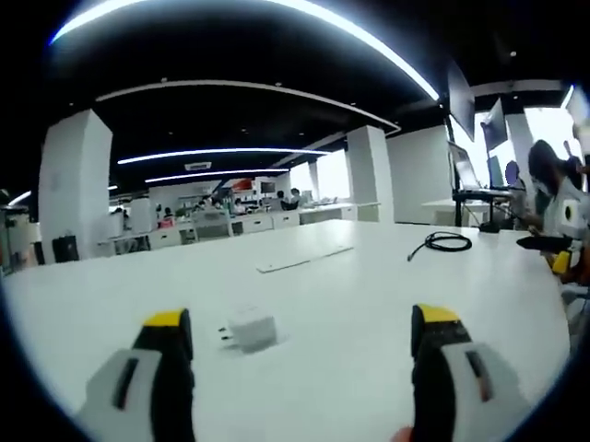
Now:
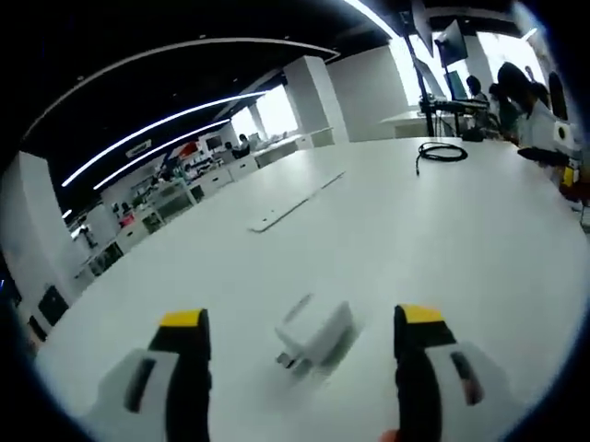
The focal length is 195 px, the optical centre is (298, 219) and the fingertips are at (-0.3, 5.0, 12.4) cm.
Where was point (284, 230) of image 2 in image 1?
[279, 276]
